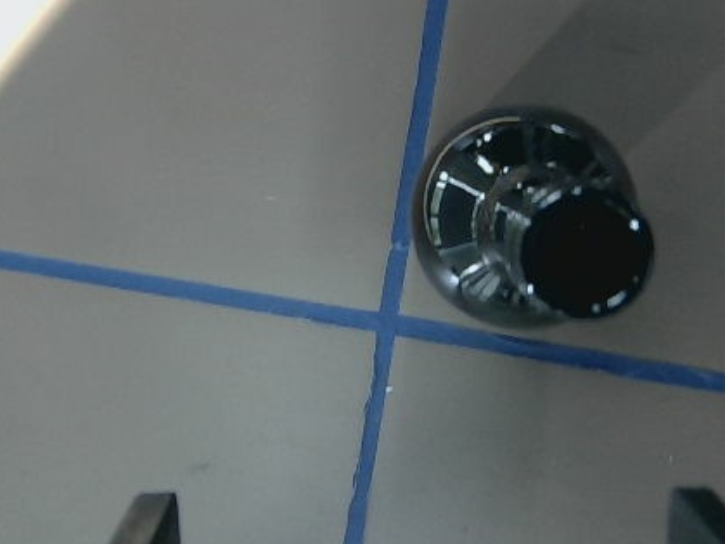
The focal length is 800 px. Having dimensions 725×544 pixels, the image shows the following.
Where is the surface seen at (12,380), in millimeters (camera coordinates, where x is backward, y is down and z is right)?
(-431, 57, -186)

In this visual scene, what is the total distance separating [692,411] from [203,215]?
267mm

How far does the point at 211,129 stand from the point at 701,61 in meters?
0.25

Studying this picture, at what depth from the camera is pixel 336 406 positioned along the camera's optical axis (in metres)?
0.42

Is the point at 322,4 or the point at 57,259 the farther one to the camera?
the point at 57,259

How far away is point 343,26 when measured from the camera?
0.40 meters

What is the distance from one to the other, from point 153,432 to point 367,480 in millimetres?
116

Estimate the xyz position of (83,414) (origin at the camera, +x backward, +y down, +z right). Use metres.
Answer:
(-0.430, 0.075, -0.148)

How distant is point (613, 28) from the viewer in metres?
0.39

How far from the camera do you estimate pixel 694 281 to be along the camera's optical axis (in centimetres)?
40.0

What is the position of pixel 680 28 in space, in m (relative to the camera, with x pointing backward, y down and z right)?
(-0.385, -0.119, 0.156)

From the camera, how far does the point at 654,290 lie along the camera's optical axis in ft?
1.32

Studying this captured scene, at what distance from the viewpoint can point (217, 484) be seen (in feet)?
1.41

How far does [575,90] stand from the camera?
39.3 cm

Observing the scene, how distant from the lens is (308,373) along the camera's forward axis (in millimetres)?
419

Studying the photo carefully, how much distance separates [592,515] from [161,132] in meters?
0.29

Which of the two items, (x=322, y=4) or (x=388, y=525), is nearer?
(x=322, y=4)

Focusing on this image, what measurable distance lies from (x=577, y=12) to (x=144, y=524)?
0.34m

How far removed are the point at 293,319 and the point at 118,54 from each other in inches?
6.45

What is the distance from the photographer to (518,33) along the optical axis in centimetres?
39.1

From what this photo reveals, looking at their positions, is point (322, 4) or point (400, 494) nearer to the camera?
point (322, 4)
